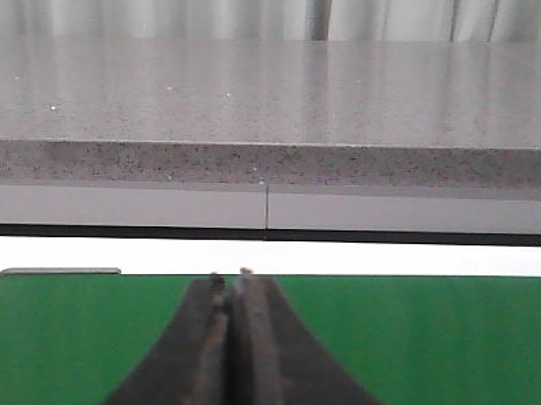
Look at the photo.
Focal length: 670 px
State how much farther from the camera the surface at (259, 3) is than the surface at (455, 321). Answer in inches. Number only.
26.5

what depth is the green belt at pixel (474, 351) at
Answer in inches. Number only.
14.0

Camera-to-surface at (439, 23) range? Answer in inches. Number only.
43.1

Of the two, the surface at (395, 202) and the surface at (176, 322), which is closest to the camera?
surface at (176, 322)

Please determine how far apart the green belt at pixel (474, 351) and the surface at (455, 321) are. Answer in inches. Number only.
1.2

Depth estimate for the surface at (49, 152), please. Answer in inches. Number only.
23.2

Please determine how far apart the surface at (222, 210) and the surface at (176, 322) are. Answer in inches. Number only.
20.5

